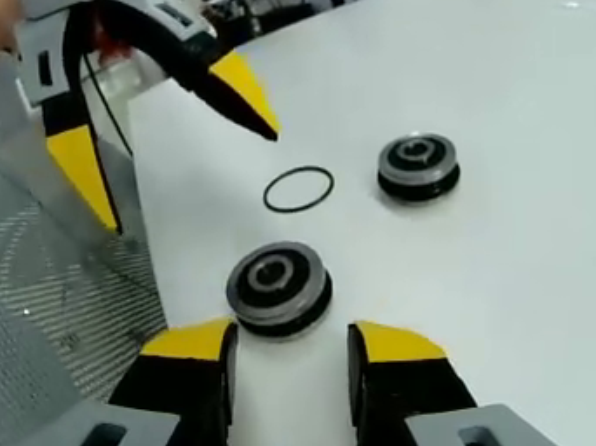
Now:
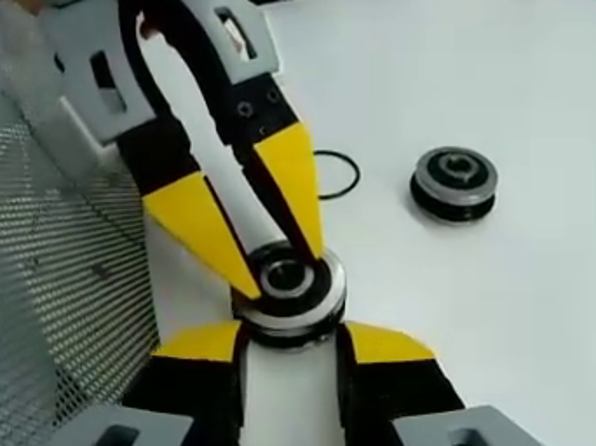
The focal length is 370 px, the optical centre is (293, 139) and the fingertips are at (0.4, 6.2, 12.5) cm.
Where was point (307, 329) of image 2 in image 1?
[293, 316]
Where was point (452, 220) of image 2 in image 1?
[420, 200]
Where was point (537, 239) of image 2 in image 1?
[508, 199]
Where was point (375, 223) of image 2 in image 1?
[351, 218]
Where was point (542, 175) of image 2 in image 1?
[506, 139]
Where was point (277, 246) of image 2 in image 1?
[264, 250]
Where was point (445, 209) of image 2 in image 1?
[412, 191]
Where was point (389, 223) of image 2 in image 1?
[363, 216]
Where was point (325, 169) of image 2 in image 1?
[302, 184]
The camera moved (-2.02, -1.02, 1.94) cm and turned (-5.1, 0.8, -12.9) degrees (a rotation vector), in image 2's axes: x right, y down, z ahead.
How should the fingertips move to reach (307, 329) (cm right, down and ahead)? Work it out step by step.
In image 1: (293, 316)
Lens distortion: too large to triangulate
Estimated depth ≈ 11.2 cm
Right of the camera ≈ 0.5 cm
Down from the camera ≈ 6.3 cm
Offset = (right, down, depth) − fingertips = (0.5, 6.3, 11.2) − (0.4, 6.2, 12.5) = (0.1, 0.1, -1.3) cm
Would closing now pinch that exact spot? yes
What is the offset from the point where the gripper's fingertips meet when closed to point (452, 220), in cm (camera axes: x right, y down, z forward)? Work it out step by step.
In image 1: (420, 200)
Lens distortion: too large to triangulate
Estimated depth ≈ 15.5 cm
Right of the camera ≈ 7.2 cm
Down from the camera ≈ 3.7 cm
Offset = (right, down, depth) − fingertips = (7.2, 3.7, 15.5) − (0.4, 6.2, 12.5) = (6.8, -2.5, 3.0) cm
Would closing now pinch that exact spot? no
